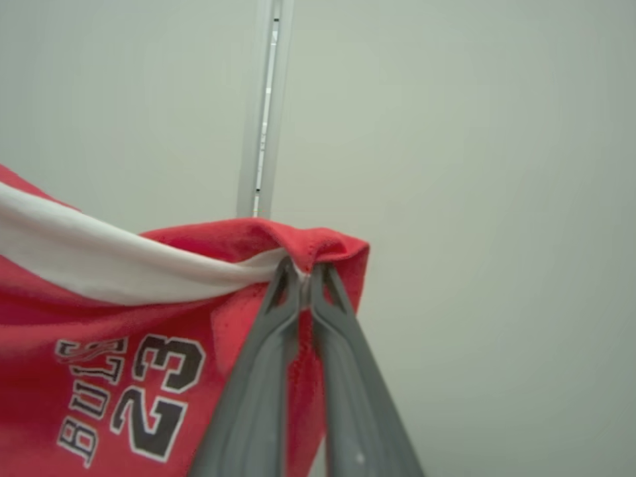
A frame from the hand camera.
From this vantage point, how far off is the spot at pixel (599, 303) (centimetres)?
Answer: The spot at pixel (599, 303) sits about 64.3 cm away.
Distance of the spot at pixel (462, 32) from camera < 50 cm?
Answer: no
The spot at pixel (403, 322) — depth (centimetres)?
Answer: Maybe 68.6 cm.
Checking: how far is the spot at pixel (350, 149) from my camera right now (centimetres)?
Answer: 69.0 cm, roughly.
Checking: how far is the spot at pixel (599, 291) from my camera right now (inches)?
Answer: The spot at pixel (599, 291) sits about 25.3 in away.
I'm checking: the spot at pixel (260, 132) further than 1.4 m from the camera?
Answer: no
